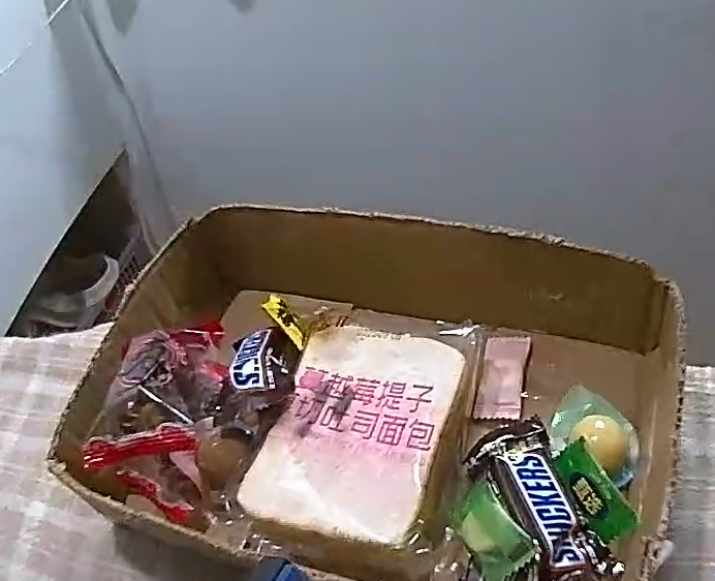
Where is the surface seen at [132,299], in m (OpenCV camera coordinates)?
(-0.117, 0.001, 0.318)

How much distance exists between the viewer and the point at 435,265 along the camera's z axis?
0.323 m

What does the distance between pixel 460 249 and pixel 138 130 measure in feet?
2.125

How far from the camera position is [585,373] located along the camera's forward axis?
299mm

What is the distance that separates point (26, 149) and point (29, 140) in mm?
12

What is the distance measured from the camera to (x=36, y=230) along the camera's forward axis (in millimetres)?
685

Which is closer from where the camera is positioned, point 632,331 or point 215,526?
point 215,526

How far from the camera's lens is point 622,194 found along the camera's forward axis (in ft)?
2.352

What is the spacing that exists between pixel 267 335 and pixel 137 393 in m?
0.068

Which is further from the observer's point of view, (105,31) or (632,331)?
(105,31)

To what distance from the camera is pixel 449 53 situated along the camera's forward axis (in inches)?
25.45

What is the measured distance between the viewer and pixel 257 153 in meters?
0.807

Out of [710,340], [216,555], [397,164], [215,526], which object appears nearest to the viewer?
[216,555]

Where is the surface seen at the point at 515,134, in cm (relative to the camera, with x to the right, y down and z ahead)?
(17.2, -18.1, 69.9)

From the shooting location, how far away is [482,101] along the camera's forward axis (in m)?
0.679

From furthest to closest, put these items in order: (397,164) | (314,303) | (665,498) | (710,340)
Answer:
(710,340) > (397,164) > (314,303) > (665,498)

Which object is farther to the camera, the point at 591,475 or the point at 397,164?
the point at 397,164

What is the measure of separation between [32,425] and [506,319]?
0.967 feet

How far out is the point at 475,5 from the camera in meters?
0.600

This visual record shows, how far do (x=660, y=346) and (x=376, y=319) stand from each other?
0.501 feet

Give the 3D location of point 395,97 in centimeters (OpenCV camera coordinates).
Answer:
(3.5, -21.9, 70.4)

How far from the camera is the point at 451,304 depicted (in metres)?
0.334
